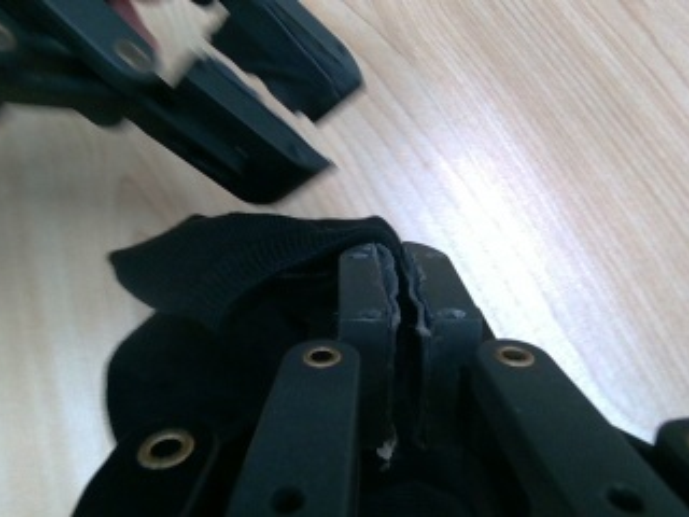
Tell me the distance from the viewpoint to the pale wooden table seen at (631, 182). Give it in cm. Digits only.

16.4

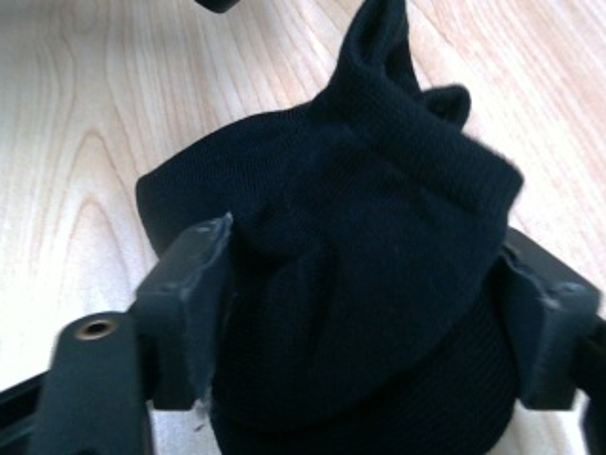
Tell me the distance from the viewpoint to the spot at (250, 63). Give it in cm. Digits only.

15.1

